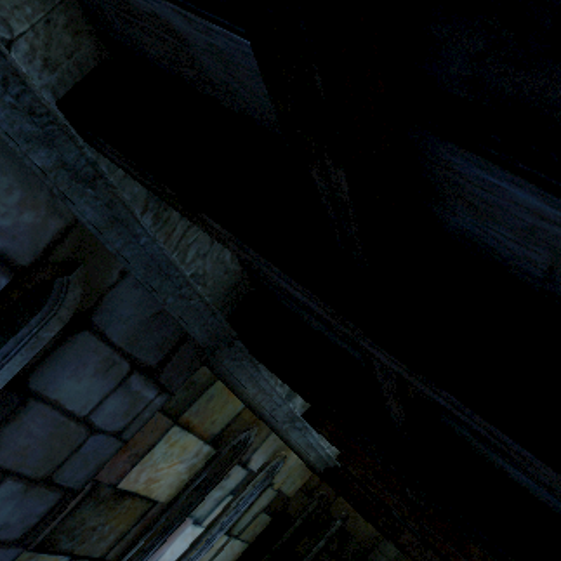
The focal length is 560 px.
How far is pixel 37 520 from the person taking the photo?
349 centimetres

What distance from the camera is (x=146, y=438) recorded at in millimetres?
3938

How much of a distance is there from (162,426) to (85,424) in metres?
0.71

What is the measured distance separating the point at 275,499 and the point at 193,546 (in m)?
1.31

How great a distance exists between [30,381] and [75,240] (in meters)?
0.80

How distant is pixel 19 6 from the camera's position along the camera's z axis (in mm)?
2055

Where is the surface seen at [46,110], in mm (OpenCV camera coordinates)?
(-857, -595, 2298)

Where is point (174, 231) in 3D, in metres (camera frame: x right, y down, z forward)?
(-0.52, -0.21, 2.95)

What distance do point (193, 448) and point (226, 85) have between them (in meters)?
3.37

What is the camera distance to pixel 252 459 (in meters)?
5.31

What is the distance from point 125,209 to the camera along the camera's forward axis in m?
2.75

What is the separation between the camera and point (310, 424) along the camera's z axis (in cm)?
514

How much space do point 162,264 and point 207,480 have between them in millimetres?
2605

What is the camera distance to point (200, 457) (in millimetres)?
4595

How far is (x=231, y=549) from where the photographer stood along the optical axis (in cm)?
616

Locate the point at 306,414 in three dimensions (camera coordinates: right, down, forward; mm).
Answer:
(252, 1296, 5144)

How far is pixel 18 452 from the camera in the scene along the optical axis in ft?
10.2
